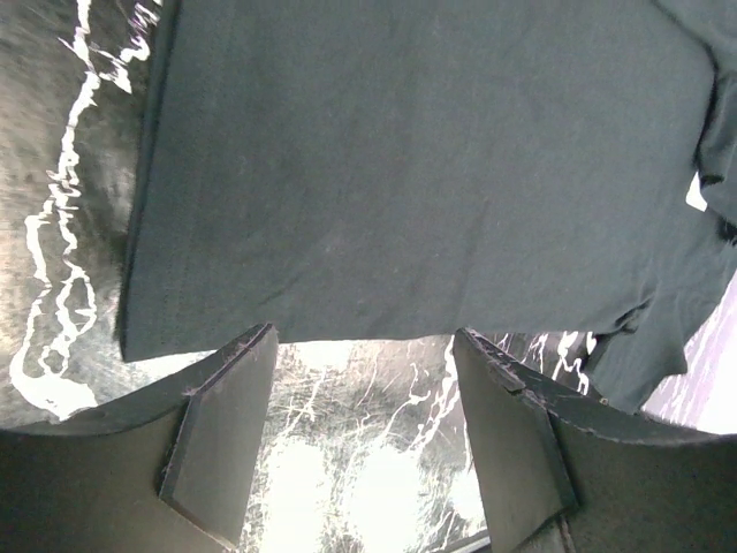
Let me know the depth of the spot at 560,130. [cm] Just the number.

28.0

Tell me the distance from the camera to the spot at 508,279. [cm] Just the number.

29.7

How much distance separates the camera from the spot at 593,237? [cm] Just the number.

33.7

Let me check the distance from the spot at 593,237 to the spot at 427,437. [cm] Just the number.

19.3

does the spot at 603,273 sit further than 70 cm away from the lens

no

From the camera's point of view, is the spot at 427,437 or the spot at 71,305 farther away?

spot at 427,437

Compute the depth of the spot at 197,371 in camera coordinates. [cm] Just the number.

9.8

